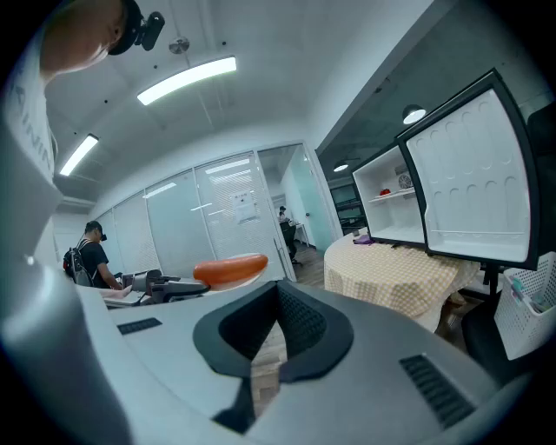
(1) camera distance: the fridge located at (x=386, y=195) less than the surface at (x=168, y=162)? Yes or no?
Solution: yes
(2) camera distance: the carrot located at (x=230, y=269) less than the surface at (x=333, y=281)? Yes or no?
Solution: yes
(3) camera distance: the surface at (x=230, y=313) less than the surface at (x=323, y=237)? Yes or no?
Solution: yes
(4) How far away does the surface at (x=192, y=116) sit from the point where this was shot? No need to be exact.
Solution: 1.7 m
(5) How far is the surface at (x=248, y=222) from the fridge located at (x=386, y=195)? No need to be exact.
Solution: 1.7 m
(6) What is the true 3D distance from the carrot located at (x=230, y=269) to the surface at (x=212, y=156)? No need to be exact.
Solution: 2.2 m
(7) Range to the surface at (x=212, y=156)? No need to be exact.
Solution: 1.8 m
